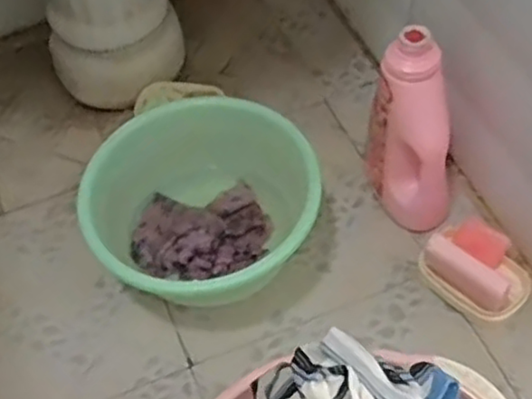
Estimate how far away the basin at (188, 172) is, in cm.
79.9
